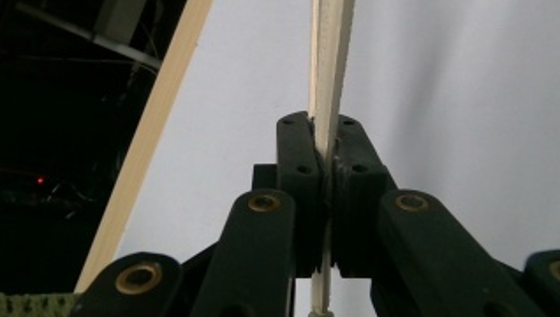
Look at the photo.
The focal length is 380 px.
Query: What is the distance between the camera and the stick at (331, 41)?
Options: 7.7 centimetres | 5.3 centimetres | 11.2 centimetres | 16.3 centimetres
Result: 7.7 centimetres
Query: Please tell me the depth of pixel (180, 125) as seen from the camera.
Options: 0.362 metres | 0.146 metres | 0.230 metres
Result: 0.362 metres
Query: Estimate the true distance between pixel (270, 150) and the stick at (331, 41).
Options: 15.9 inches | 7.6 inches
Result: 7.6 inches
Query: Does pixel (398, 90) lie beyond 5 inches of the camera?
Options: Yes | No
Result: Yes
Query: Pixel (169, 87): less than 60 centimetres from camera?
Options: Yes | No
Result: Yes
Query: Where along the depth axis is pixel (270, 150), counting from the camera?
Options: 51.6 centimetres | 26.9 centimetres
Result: 26.9 centimetres
